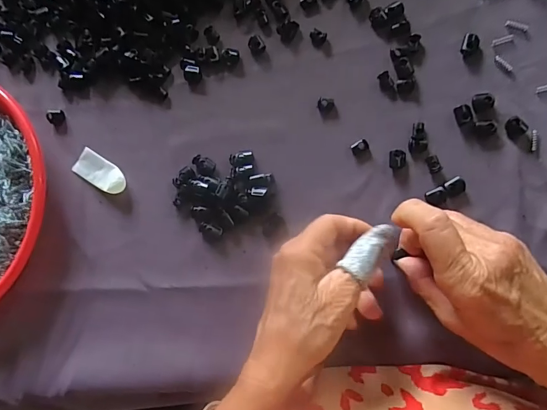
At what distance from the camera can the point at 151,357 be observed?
339mm

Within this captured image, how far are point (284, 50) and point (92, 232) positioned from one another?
0.241 m

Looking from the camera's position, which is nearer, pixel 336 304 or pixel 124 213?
pixel 336 304

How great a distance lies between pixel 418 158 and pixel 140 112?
0.249 meters

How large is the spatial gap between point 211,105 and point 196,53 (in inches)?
1.95

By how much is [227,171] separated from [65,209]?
0.161m

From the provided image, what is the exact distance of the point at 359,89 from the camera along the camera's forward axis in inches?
12.88

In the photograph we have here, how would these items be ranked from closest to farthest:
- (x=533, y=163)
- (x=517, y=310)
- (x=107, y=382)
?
(x=517, y=310), (x=533, y=163), (x=107, y=382)

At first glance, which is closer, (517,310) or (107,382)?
(517,310)

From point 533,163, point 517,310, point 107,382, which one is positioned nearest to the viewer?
point 517,310

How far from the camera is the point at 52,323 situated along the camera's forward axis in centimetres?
35.4

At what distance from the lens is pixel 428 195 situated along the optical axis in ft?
1.013

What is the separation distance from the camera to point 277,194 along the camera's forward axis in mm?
329

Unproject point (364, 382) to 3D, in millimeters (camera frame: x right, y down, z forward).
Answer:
(67, 132, 288)

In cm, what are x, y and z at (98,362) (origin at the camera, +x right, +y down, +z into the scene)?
(-15.6, 14.0, 34.4)

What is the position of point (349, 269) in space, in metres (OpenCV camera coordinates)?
(0.049, 0.042, 0.252)

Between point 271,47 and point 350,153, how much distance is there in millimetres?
118

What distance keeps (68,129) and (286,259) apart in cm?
25.8

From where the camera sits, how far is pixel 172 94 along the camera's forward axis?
1.161 ft

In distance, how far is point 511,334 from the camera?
0.218 m

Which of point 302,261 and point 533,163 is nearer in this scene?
point 302,261

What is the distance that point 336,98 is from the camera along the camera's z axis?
0.329 meters

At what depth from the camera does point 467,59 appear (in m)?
0.311
